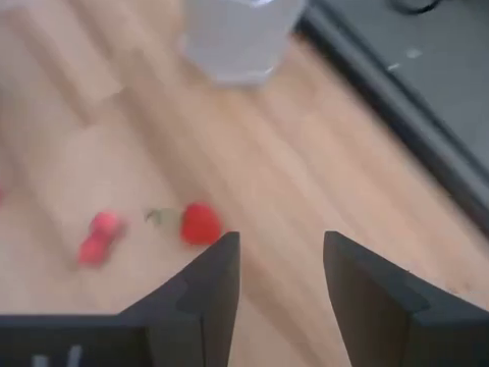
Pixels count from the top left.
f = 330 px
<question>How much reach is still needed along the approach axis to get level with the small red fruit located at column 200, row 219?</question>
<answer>I'd say 188 mm.</answer>
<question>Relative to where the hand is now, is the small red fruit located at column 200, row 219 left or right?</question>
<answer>The small red fruit located at column 200, row 219? left.</answer>
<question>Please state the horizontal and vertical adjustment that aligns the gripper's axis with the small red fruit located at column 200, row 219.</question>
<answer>Move 63 mm left and 85 mm down.</answer>
